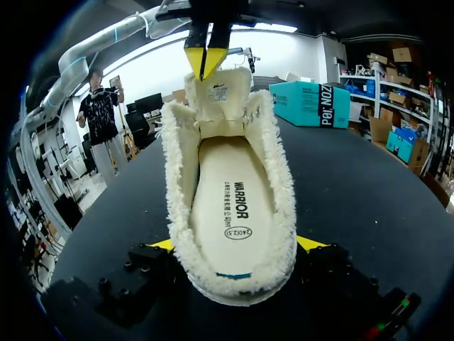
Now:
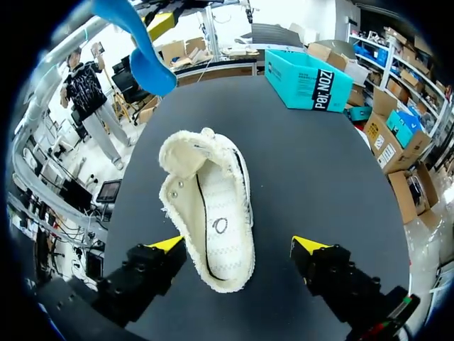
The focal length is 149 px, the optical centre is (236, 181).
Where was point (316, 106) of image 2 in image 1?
[322, 122]
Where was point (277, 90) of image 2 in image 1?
[283, 117]
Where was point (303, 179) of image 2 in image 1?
[330, 166]
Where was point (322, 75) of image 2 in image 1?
[323, 89]
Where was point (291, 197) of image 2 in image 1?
[324, 179]
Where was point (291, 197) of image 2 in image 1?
[325, 179]
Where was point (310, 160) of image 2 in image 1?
[331, 154]
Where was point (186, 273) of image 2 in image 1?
hidden
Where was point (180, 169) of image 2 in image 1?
[191, 99]
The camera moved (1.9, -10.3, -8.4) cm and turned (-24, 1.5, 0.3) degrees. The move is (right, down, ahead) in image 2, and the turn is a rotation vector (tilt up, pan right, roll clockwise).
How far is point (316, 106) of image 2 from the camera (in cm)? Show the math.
Same point in image 1: (322, 122)
Lens distortion: too large to triangulate
Depth ≈ 37.7 cm
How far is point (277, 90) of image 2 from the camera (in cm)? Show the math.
Same point in image 1: (283, 117)
Lens distortion: too large to triangulate
Depth ≈ 45.3 cm
